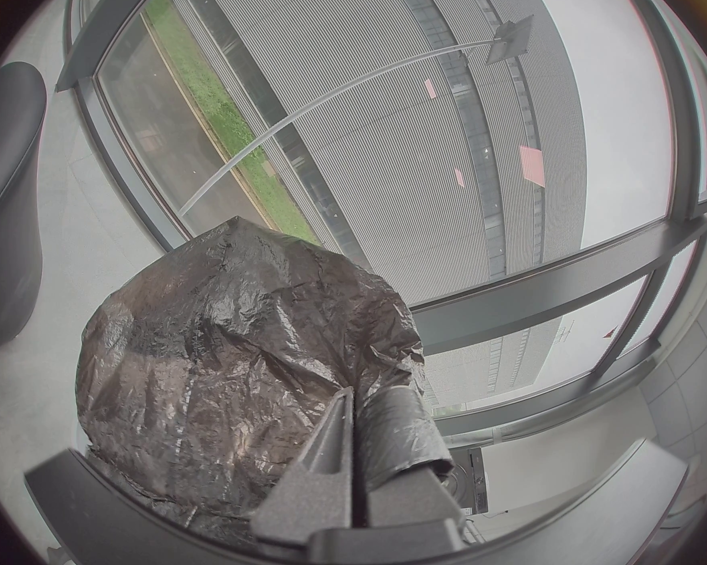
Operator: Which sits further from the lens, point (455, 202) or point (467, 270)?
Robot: Point (467, 270) is further away.
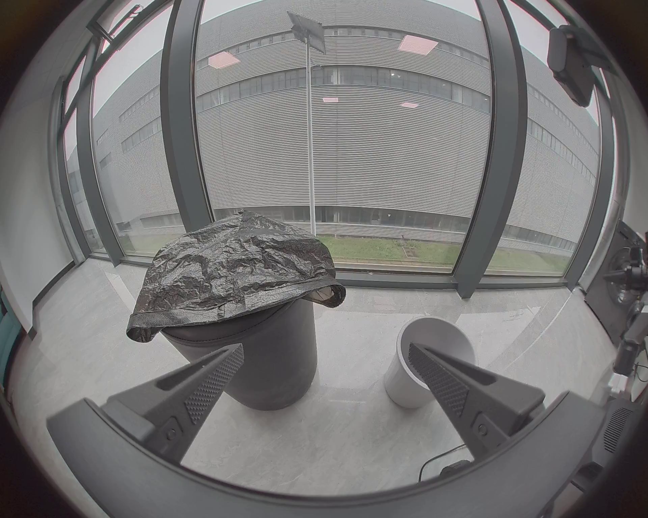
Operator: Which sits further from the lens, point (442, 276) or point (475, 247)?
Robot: Point (442, 276) is further away.
